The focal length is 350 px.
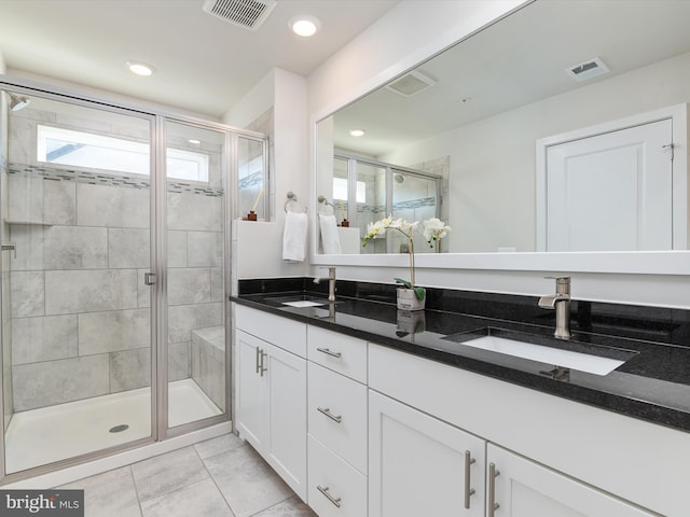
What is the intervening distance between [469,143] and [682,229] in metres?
0.80

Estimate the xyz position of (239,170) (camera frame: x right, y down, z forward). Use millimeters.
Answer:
(-711, -594, 2389)

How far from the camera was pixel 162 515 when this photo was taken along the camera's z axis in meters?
1.55

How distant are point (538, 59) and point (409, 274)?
40.1 inches

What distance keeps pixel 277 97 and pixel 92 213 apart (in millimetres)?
1375

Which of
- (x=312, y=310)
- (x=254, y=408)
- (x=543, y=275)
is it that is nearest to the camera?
(x=543, y=275)

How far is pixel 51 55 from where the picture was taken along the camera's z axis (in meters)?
2.24

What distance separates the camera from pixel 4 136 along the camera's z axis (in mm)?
1762

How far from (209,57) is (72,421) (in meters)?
2.39

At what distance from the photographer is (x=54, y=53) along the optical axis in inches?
87.4

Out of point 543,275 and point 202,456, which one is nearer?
point 543,275

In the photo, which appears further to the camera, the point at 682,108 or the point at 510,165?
the point at 510,165

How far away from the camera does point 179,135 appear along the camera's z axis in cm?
221

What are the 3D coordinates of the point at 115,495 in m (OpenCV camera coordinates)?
(-1.10, 1.14, 1.70)

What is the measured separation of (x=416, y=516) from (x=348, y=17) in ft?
7.29

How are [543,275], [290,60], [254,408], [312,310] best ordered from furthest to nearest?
[290,60] → [254,408] → [312,310] → [543,275]

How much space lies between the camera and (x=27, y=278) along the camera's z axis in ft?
6.10

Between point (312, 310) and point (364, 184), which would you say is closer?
point (312, 310)

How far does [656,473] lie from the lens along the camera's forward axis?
0.59 m

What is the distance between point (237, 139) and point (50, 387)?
6.11ft

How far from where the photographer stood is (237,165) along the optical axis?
238cm

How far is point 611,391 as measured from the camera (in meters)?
0.63

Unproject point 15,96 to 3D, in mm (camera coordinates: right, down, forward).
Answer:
(-1640, -808, 1759)
